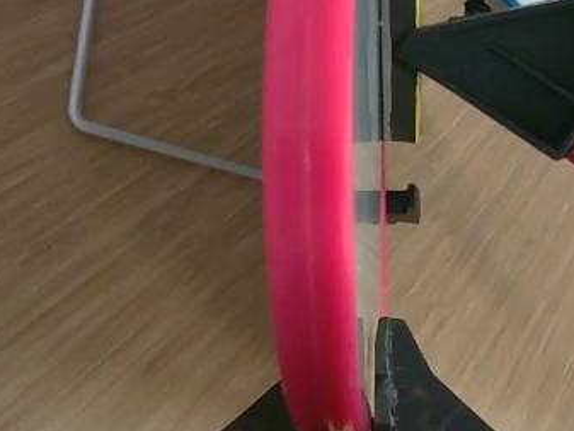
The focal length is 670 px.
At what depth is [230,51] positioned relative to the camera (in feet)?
1.078

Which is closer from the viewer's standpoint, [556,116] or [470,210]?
[556,116]

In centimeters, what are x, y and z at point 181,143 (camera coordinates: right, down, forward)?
(-4.5, -3.1, 29.9)

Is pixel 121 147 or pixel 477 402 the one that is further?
pixel 477 402

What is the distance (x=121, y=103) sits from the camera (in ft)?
0.944

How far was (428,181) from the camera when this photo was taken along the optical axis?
39.4 cm

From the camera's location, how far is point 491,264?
0.409 m

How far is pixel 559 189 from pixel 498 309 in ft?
0.441

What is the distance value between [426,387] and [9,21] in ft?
0.768

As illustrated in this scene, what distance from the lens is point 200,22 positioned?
0.323m

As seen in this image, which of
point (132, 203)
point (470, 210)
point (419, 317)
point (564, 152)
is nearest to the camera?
point (564, 152)

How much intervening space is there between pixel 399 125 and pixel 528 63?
0.059 metres

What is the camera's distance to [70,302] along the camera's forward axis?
0.834 feet

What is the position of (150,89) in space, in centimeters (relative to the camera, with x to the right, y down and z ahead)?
(-5.7, -5.4, 29.8)

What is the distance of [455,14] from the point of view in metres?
0.457

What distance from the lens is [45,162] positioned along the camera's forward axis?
26.3 centimetres

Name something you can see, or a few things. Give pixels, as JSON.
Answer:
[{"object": "wire stand", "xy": [89, 16]}]

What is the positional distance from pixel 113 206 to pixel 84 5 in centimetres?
8.4
